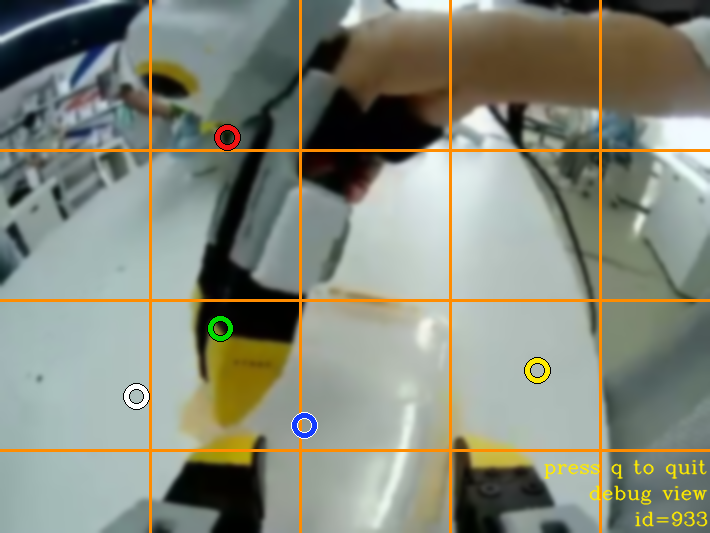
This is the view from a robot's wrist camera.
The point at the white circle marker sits 212 mm from the camera.
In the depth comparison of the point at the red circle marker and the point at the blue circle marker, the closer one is the point at the blue circle marker.
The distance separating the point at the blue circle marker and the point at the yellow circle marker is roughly 195 mm.
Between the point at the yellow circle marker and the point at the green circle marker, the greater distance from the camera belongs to the point at the yellow circle marker.
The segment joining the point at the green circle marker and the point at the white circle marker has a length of 218 mm.
